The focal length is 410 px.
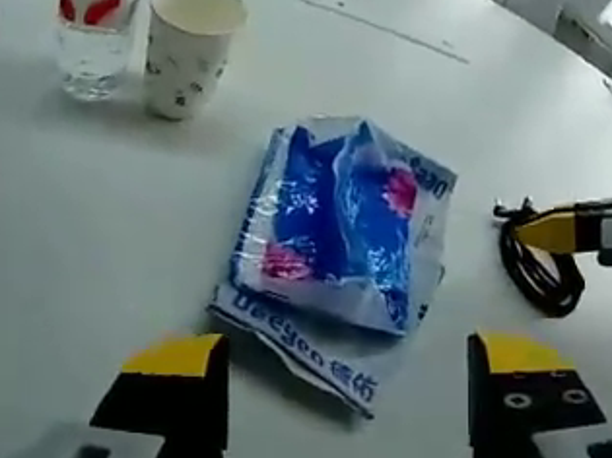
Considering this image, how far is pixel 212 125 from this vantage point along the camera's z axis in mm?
288

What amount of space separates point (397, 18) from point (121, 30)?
489mm

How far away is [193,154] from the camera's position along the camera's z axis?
0.875ft

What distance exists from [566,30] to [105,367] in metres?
2.744

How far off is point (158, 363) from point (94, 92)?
223mm

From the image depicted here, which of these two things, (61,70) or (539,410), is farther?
(61,70)

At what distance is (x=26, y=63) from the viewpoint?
0.245m

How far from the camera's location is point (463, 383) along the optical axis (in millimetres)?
242

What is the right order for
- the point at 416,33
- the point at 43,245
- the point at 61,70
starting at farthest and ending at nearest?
1. the point at 416,33
2. the point at 61,70
3. the point at 43,245

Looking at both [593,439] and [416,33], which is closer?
[593,439]

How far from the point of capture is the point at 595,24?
2120 millimetres

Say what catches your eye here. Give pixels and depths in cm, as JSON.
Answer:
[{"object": "blue wipes pack", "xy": [340, 231], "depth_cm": 22.3}]

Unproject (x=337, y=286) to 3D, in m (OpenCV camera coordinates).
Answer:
(0.015, 0.028, 0.201)

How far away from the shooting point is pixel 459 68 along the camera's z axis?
0.545m

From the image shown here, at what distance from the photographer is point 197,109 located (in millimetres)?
276

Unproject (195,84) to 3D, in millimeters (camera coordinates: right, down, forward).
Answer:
(-74, -91, 249)

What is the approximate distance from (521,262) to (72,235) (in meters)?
0.334

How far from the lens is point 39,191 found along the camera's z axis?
20.4 cm
